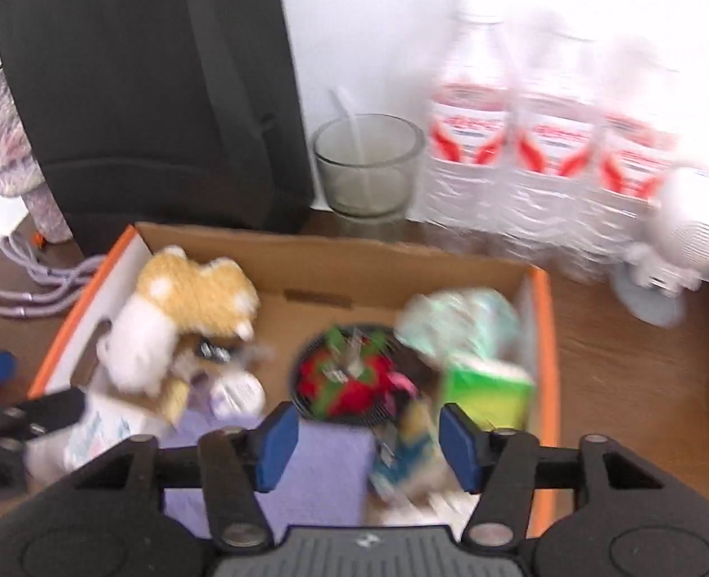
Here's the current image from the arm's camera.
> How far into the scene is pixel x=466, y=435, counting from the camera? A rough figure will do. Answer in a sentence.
The distance between the lens and pixel x=466, y=435 is 10cm.
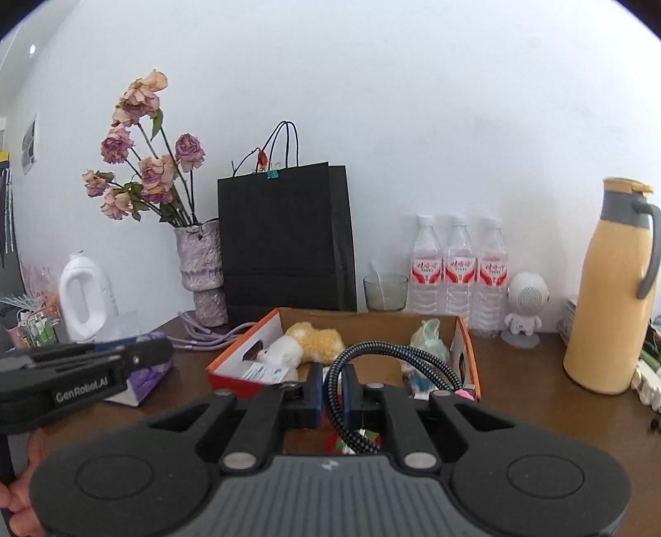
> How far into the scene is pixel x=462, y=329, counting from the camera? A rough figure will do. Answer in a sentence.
The distance between the lens and pixel x=462, y=329 is 43cm.
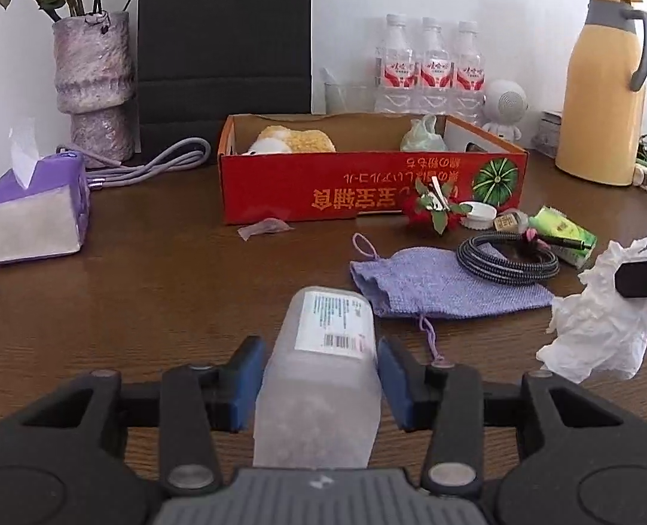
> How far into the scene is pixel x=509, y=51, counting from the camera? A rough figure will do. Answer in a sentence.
The distance between the lens and pixel x=509, y=51 is 69cm.
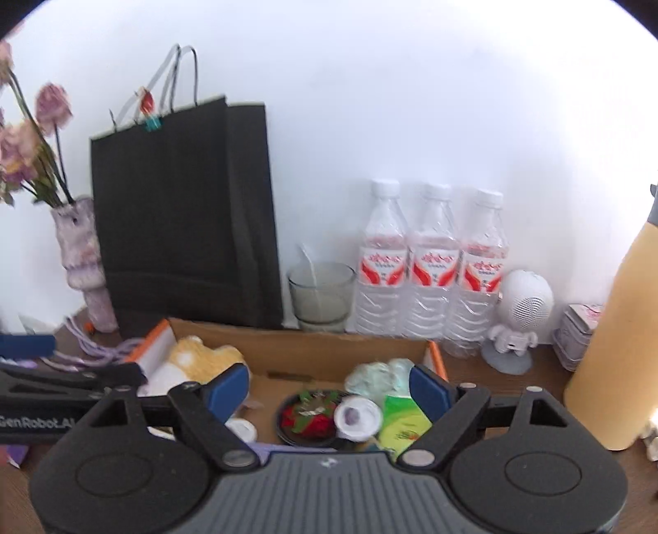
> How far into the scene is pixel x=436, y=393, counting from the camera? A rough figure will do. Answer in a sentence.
The distance between the lens and pixel x=436, y=393 is 11cm.
